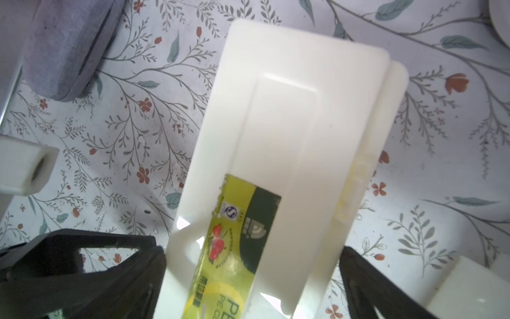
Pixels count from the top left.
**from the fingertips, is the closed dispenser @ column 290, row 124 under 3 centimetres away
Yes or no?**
No.

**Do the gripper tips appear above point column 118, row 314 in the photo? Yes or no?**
Yes.

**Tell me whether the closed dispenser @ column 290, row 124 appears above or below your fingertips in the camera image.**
Above.

